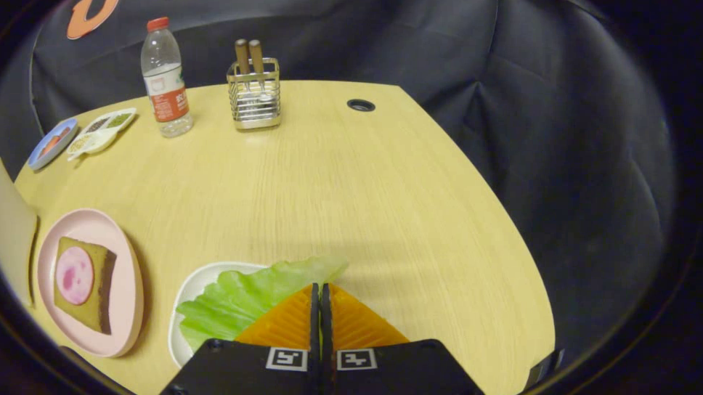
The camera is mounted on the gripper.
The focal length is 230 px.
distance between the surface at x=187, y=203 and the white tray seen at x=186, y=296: 5.2 inches
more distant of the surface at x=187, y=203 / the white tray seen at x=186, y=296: the surface at x=187, y=203
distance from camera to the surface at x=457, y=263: 8.8 inches
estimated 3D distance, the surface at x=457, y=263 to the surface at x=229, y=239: 9.4 inches
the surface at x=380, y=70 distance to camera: 25.5 inches
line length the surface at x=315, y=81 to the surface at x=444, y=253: 21.4 inches
